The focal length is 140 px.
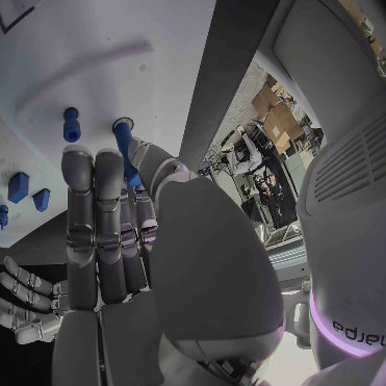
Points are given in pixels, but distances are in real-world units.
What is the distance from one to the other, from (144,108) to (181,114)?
5.7 centimetres

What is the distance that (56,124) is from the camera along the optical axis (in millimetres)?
72

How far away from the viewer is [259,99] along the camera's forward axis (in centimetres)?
176.0

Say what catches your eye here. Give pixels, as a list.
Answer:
- slim blue plastic peg (123, 148)

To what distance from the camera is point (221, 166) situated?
3.113 metres

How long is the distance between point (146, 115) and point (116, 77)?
0.168 ft

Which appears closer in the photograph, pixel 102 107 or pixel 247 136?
pixel 102 107

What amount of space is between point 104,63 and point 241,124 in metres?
2.569

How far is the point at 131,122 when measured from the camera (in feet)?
0.409

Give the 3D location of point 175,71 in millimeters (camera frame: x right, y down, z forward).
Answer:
(-13, -91, 113)

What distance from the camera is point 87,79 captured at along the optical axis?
2.67 inches

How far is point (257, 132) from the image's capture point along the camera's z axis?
2461 mm

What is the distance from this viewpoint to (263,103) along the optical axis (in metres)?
1.738

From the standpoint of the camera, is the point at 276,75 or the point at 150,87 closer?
the point at 150,87

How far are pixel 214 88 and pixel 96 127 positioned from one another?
0.474ft

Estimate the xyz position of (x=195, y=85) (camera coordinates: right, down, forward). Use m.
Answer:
(0.006, -0.099, 0.146)

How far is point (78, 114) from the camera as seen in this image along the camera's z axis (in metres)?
0.081

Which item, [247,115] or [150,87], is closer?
[150,87]
